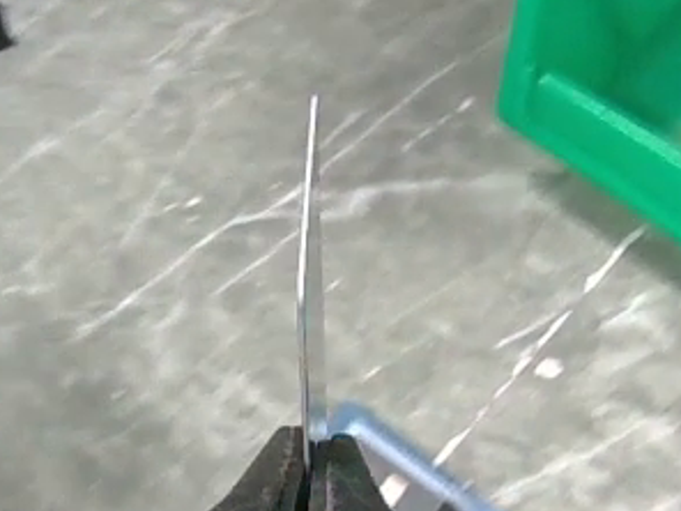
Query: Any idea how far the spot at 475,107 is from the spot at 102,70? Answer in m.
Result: 0.241 meters.
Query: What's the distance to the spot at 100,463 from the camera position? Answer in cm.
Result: 41.9 centimeters.
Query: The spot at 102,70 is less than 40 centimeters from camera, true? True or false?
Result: False.
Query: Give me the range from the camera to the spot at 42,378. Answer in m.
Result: 0.460 meters.
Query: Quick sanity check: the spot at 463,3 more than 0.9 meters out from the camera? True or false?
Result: False.
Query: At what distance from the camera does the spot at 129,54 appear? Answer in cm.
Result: 52.9 centimeters.
